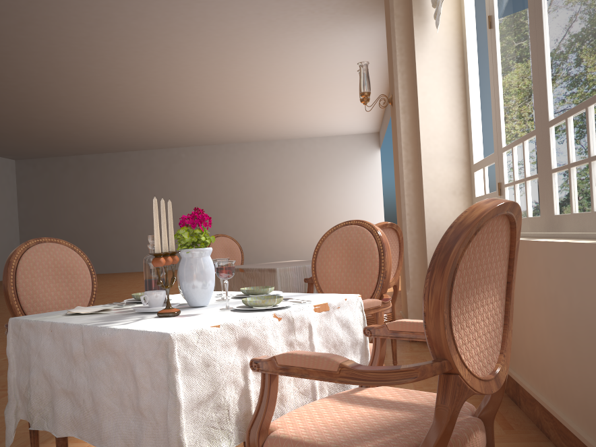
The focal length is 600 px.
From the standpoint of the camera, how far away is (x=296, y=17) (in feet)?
28.3

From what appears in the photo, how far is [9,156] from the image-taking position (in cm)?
1935

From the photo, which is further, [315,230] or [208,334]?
[315,230]

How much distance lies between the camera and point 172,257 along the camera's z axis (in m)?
1.67

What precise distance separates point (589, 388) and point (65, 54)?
955cm

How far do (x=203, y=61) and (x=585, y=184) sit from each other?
8946 millimetres

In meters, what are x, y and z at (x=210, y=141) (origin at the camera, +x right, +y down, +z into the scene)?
(-2.76, -2.57, 18.73)

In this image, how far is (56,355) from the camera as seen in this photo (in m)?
1.62

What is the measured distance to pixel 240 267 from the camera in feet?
13.8

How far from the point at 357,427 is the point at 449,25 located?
3.80m

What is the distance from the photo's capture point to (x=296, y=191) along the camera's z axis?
1924 cm

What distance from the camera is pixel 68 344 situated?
1.58m

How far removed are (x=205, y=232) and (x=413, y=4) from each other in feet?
11.0

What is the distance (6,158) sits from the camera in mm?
19584

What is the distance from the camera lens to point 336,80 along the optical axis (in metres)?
12.3

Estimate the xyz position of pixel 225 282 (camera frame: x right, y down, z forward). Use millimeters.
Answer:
(-202, 166, 1663)

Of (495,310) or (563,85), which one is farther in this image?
(563,85)

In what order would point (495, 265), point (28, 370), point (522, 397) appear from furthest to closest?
point (522, 397) → point (28, 370) → point (495, 265)

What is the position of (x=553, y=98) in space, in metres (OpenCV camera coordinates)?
(1.10, -0.54, 2.61)

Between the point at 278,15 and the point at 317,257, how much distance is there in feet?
21.8

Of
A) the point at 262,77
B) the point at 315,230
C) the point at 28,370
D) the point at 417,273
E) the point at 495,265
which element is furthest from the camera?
the point at 315,230

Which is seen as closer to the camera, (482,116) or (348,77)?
(482,116)

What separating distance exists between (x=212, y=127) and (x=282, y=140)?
3.35 meters
